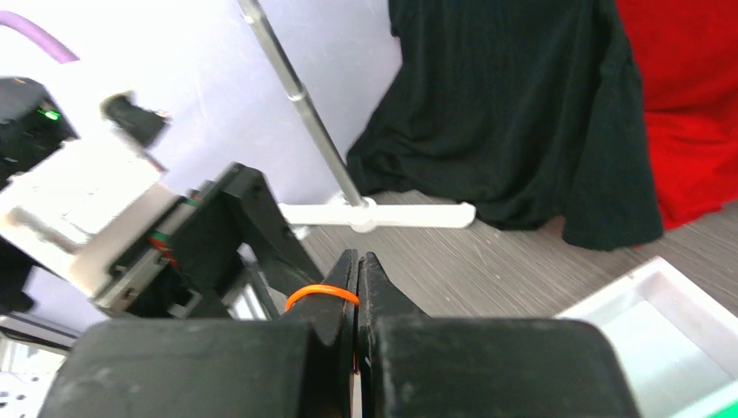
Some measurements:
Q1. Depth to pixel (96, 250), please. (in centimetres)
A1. About 15.2 cm

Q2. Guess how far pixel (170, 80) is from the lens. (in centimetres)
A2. About 52.3 cm

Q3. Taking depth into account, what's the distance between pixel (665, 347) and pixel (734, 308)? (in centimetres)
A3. About 8.0 cm

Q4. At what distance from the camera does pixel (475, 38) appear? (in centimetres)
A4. About 38.6 cm

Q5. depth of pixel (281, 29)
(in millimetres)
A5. About 563 mm

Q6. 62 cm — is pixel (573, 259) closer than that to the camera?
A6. Yes

